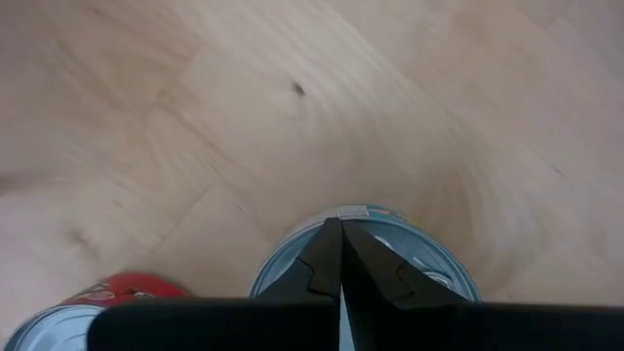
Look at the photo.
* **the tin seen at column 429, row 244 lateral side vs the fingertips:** Right
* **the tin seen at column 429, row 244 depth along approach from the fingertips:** 1.3 cm
